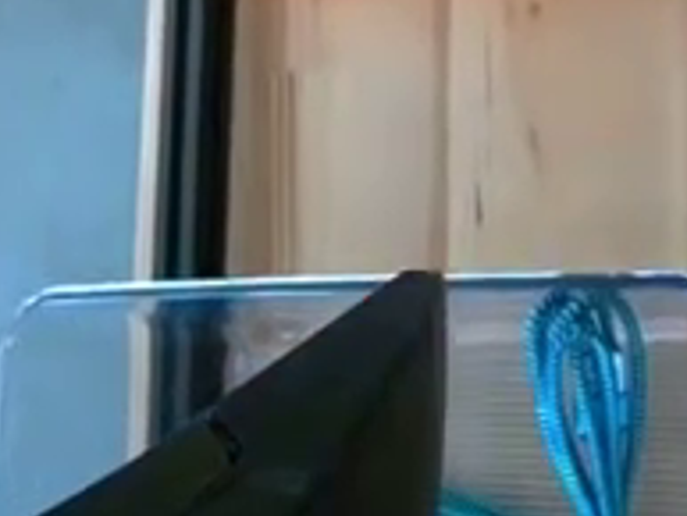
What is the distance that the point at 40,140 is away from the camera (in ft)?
5.751

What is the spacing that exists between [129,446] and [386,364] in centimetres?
38.4

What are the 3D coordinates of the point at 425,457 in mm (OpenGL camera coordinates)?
(7, -16, -93)

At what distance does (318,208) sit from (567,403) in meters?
0.176

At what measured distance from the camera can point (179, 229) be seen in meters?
0.465

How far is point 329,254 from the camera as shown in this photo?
1.456ft

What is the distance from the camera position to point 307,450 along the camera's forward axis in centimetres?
7.4

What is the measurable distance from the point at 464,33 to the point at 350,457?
362 mm

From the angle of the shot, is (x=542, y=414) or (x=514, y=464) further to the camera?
(x=514, y=464)

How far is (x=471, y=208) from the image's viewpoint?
41.3 centimetres

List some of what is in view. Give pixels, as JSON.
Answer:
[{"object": "clear box", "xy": [489, 411]}]

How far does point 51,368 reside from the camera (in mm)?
478

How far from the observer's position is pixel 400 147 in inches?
16.95

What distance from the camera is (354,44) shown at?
0.445 metres

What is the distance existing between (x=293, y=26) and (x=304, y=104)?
3.3cm

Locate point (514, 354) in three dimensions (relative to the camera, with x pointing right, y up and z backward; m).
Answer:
(0.060, -0.033, -0.399)
